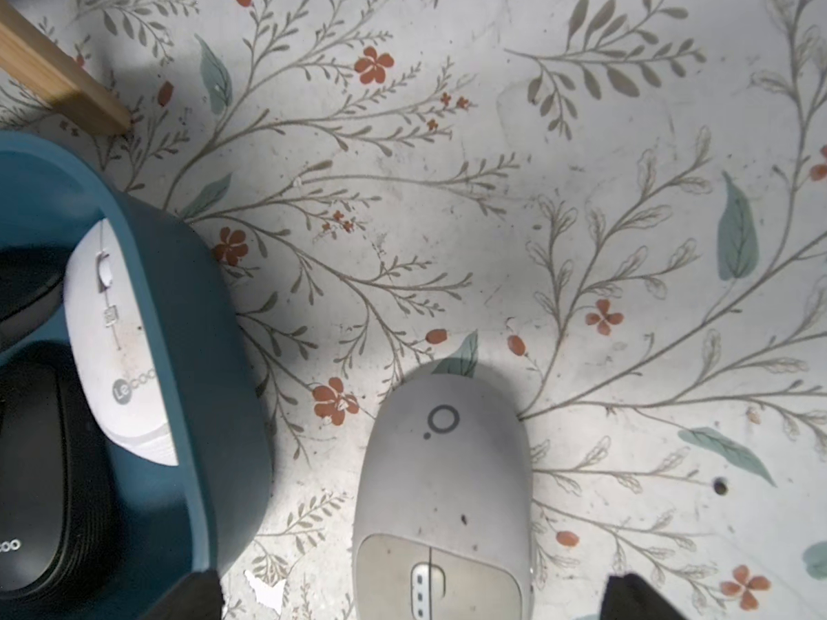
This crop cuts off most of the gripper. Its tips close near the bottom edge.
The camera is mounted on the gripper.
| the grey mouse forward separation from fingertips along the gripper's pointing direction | 41 millimetres |
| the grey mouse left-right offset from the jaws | Right by 7 millimetres |
